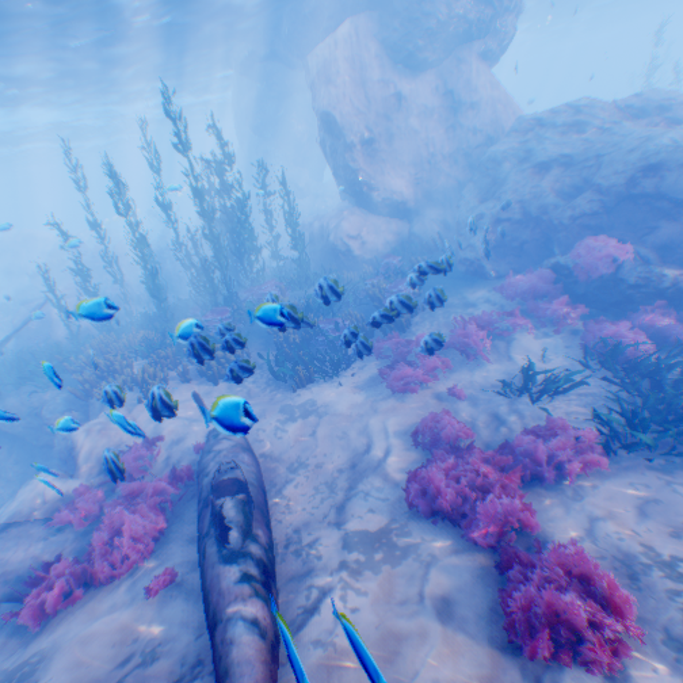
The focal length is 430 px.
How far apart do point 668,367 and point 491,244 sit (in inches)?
301

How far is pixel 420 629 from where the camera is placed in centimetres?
461

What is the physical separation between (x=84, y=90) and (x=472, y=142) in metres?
24.5

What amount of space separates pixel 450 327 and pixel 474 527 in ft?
26.0

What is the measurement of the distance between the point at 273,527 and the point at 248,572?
6.44 feet

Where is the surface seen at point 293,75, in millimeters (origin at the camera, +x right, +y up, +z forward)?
(-3253, 17132, 28820)

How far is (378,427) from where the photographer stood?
994 centimetres

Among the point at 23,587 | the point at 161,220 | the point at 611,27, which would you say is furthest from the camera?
the point at 611,27

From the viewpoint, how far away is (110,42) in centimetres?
2085

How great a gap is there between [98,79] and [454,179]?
22266mm

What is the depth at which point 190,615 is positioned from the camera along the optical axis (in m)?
5.52

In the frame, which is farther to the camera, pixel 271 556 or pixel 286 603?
pixel 271 556

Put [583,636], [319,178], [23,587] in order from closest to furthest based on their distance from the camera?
[583,636] < [23,587] < [319,178]

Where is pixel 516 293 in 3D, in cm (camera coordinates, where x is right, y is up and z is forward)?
(490, 132, 1278)

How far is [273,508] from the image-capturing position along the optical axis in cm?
780

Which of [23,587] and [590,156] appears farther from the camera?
[590,156]

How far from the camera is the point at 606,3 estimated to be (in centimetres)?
4330

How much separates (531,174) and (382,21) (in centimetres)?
1041

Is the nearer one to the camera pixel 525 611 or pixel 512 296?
pixel 525 611

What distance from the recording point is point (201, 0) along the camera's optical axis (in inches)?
746

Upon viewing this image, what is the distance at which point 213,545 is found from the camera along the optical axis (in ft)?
19.5

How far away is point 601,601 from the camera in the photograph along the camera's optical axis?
4500mm

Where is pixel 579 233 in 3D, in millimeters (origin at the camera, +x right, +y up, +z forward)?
(7095, 3198, 13850)
